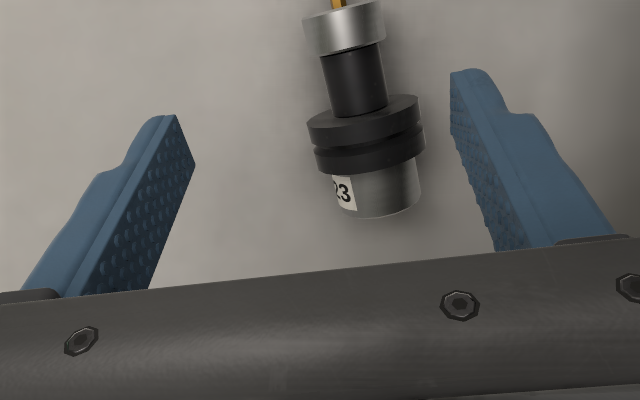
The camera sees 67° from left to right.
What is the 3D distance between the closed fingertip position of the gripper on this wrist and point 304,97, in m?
0.150

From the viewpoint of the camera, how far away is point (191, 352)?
6.1 centimetres

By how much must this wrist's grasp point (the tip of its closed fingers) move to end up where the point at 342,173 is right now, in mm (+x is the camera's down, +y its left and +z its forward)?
(11, -14, 102)

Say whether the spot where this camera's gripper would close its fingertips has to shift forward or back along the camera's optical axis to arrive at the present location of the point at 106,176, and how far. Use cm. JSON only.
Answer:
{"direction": "back", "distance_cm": 2.6}

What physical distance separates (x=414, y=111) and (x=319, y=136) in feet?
0.167

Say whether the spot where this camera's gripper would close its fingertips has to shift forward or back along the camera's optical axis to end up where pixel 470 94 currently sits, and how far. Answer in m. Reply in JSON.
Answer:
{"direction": "back", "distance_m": 0.024}

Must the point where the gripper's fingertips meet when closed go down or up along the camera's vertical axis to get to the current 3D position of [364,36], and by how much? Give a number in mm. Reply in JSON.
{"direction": "up", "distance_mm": 55}

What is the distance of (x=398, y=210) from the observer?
26.3 cm

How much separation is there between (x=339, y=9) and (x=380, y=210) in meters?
0.105

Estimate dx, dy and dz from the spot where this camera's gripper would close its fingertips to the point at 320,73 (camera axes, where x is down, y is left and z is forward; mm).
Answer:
(-52, -2, 139)

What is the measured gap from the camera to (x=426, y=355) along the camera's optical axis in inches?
2.16

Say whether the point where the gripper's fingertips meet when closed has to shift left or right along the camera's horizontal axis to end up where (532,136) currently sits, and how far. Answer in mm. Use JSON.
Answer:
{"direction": "right", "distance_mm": 49}

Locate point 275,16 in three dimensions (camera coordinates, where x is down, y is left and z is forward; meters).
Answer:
(-0.106, 0.026, 0.280)

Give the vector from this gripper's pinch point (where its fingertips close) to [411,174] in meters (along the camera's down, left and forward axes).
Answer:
(0.010, -0.052, 0.114)

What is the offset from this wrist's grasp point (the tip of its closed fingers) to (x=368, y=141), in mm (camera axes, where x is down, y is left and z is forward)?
(-5, -26, 90)

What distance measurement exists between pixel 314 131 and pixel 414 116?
0.172ft

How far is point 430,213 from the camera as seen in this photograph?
0.318m

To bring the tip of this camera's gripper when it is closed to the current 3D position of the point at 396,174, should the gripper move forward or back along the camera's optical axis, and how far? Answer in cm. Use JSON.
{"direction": "forward", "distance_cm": 10.7}

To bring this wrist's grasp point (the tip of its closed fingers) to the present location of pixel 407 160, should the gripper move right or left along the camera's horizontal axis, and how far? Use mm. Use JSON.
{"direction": "right", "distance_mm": 47}

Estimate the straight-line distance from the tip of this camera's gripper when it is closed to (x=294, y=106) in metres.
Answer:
0.152
